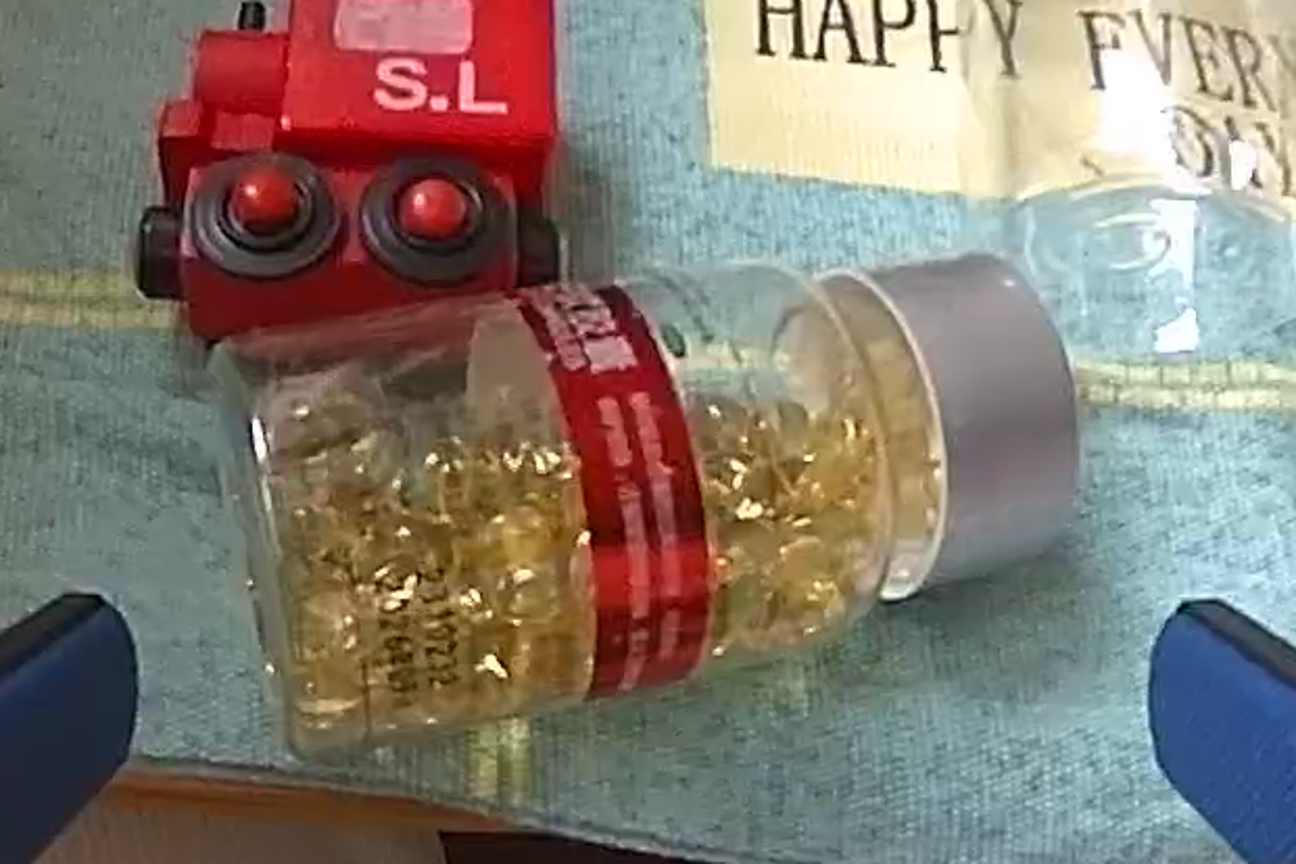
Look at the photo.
Given that the container near (554, 495) won't move, must the red toy train near (355, 155) go left or right to reach it?
Answer: right
The container near (554, 495) narrower than 22 mm? Yes or no?
Answer: no
The red toy train near (355, 155) is the goal: which vertical direction on screen gets the container near (554, 495) there?
Answer: up
